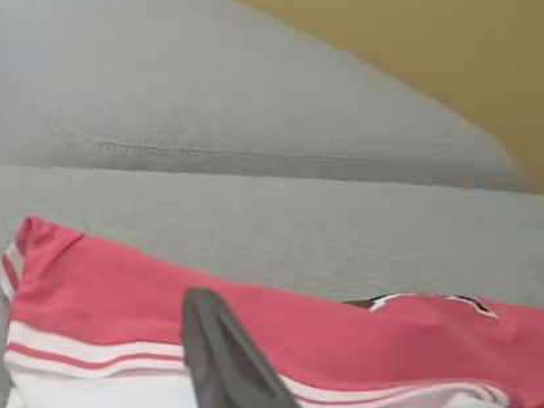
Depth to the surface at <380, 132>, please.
740 millimetres
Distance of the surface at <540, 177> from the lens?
872 millimetres
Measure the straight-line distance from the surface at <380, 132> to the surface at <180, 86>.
210 millimetres
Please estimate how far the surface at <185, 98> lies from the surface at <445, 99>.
457 millimetres
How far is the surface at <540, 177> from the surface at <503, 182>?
94 millimetres
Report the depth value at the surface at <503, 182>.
799 millimetres
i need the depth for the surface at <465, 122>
891 millimetres
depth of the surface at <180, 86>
685 millimetres
